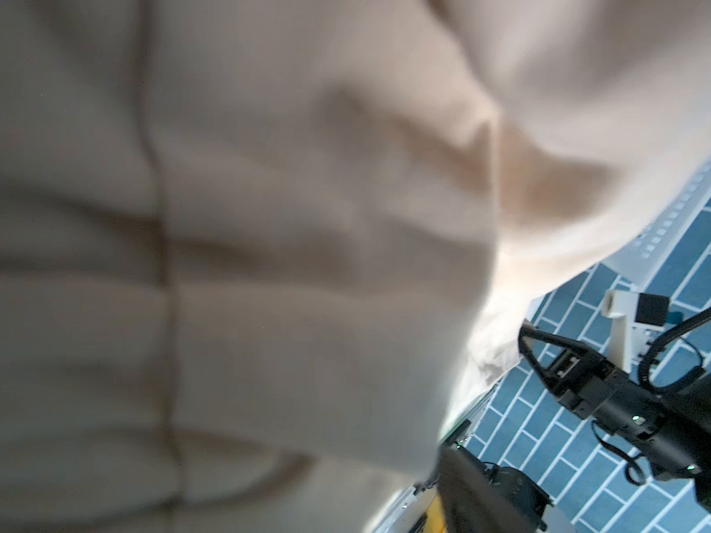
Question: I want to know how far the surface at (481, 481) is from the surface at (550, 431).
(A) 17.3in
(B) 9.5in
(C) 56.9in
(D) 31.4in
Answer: (D)

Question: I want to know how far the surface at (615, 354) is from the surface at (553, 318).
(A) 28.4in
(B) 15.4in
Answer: (B)

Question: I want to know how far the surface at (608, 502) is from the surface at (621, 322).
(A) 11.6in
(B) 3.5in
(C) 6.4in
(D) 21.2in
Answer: (D)

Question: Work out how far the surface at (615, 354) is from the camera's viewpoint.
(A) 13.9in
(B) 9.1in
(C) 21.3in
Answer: (A)

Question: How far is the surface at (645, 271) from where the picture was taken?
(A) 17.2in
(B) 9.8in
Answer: (A)

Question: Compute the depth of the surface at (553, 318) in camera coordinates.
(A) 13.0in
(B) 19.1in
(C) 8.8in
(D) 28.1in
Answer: (D)

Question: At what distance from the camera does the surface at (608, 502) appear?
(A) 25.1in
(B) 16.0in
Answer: (A)

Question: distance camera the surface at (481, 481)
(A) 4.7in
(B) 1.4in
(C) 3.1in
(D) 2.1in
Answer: (C)

